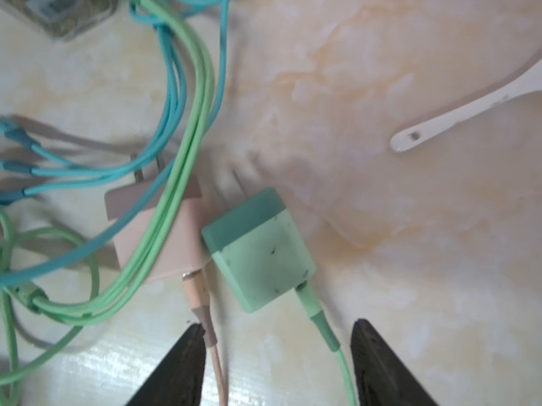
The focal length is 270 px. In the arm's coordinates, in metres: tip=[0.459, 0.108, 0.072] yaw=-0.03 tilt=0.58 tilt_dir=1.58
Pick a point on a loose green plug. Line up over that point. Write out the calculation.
Loose green plug: pixel (257, 246)
Going straight down, the gripper lands at: (276, 307)
Error right in the picture ≈ -0.009 m
Error up in the picture ≈ 0.027 m
Picture right, in the arm's axes = (cos(yaw), sin(yaw)) = (cos(-0.03), sin(-0.03)) = (1.000, -0.030)
Picture up, in the arm's axes = (-sin(yaw), cos(yaw)) = (0.030, 1.000)
Move = error right * picture right + error up * picture up = -0.009 * (1.000, -0.030) + 0.027 * (0.030, 1.000) = (-0.008, 0.027) m
Target = tip + move = (0.459, 0.108) + (-0.008, 0.027) = (0.451, 0.135) m
Length of the move = sqrt((-0.008)^2 + 0.027^2) = 0.028 m
Already lined up (within 0.02 m)? 0.028 >= 0.02, so no
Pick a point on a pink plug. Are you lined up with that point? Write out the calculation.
Pink plug: pixel (182, 237)
Going straight down, the gripper lands at: (276, 307)
Error right in the picture ≈ -0.044 m
Error up in the picture ≈ 0.031 m
Picture right, in the arm's axes = (cos(yaw), sin(yaw)) = (cos(-0.03), sin(-0.03)) = (1.000, -0.030)
Picture up, in the arm's axes = (-sin(yaw), cos(yaw)) = (0.030, 1.000)
Move = error right * picture right + error up * picture up = -0.044 * (1.000, -0.030) + 0.031 * (0.030, 1.000) = (-0.043, 0.032) m
Target = tip + move = (0.459, 0.108) + (-0.043, 0.032) = (0.416, 0.140) m
Length of the move = sqrt((-0.043)^2 + 0.032^2) = 0.054 m
Lined up (within 0.02 m)? 0.054 >= 0.02, so no
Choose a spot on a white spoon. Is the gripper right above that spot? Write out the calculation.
White spoon: pixel (516, 82)
Going straight down, the gripper lands at: (276, 307)
Error right in the picture ≈ 0.131 m
Error up in the picture ≈ 0.106 m
Picture right, in the arm's axes = (cos(yaw), sin(yaw)) = (cos(-0.03), sin(-0.03)) = (1.000, -0.030)
Picture up, in the arm's axes = (-sin(yaw), cos(yaw)) = (0.030, 1.000)
Move = error right * picture right + error up * picture up = 0.131 * (1.000, -0.030) + 0.106 * (0.030, 1.000) = (0.134, 0.102) m
Target = tip + move = (0.459, 0.108) + (0.134, 0.102) = (0.593, 0.210) m
Length of the move = sqrt(0.134^2 + 0.102^2) = 0.168 m
Lined up (within 0.02 m)? 0.168 >= 0.02, so no
